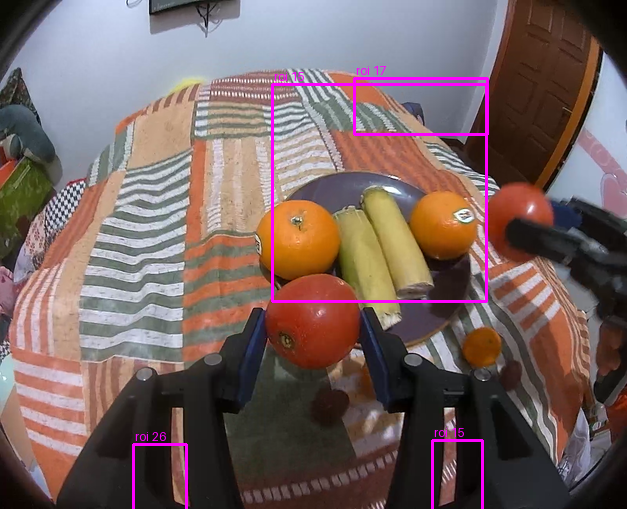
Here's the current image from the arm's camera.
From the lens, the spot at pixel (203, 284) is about 19.1 cm away.
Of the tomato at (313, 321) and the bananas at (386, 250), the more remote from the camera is the bananas.
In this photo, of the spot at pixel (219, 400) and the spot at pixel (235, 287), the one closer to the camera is the spot at pixel (219, 400).
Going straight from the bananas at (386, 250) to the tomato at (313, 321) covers 11.7 cm.
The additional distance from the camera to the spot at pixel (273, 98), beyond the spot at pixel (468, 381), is 33.7 cm.
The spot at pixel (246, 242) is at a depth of 22.0 cm.
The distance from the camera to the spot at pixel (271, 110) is 37.6 cm.
